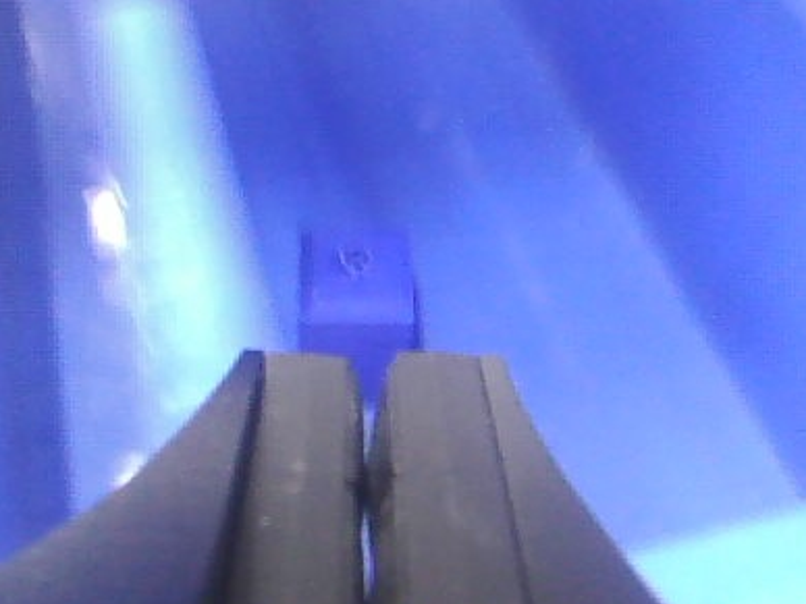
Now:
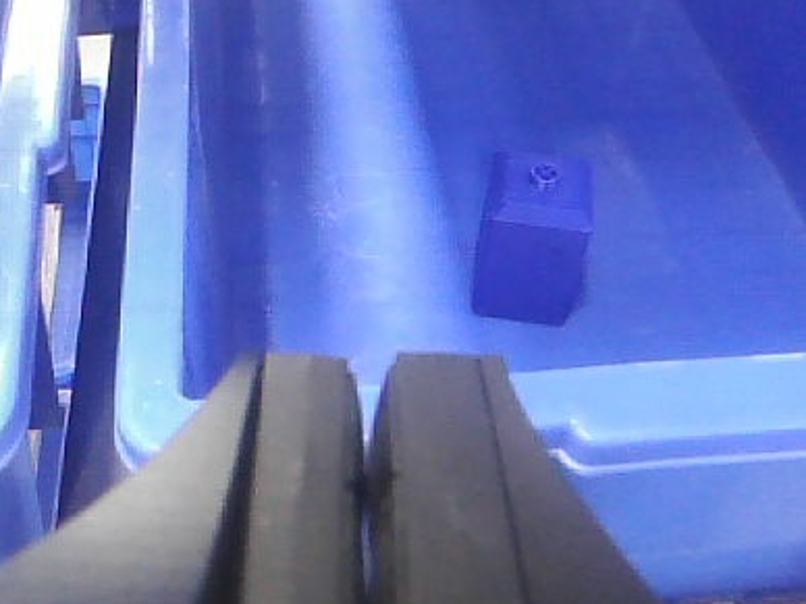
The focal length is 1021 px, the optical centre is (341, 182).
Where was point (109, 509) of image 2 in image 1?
on the gripper
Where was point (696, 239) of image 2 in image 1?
[538, 280]
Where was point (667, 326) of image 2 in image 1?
hidden
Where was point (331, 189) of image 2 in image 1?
[126, 275]
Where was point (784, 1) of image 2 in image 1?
[603, 0]
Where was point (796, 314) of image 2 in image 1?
[650, 357]
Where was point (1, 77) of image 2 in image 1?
out of view
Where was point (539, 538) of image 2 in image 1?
on the gripper
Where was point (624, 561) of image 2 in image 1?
on the gripper
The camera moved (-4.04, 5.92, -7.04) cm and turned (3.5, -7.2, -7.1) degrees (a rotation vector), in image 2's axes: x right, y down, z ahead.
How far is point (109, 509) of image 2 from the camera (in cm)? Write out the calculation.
In image 1: it moves with the camera, so can't triangulate
Depth ~ 8.3 cm
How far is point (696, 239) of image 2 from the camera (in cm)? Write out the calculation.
In image 1: (538, 280)
Lens distortion: small
With the camera's turn undone = (538, 280) rotated by (-3.5, 7.2, 7.1) degrees = (659, 380)
Shift in y = 380 - 239 = 141 px
Pixels from centre = 380 - 182 = 198 px
Depth = (focal length * move down - pixels from centre * move ahead) / shift = (1021 * 5.92 - 198 * (-7.04)) / 141 = (6044.32 - (-1393.92)) / 141 = 7438.24 / 141 = 52.8 cm
